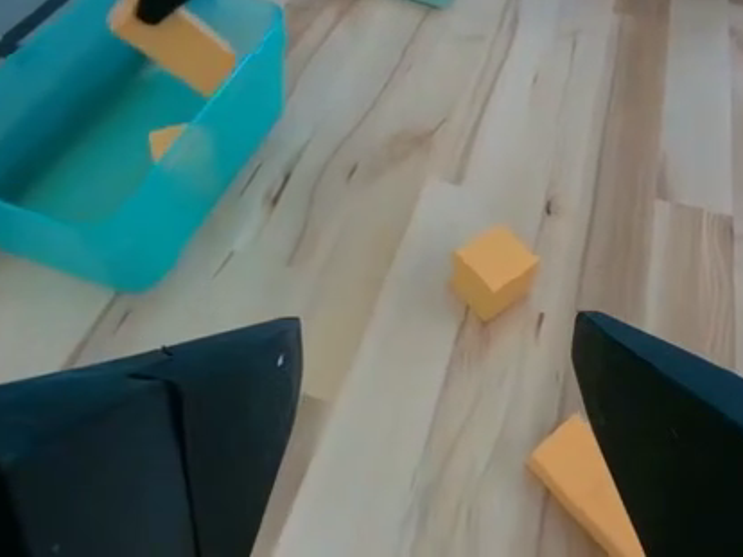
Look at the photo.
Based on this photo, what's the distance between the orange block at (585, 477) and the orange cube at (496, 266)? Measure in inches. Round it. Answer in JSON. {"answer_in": 4}
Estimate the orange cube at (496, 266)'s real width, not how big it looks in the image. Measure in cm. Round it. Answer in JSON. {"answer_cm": 4}
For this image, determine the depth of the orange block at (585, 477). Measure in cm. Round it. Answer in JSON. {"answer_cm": 23}
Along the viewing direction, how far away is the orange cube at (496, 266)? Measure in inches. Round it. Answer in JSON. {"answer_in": 11}
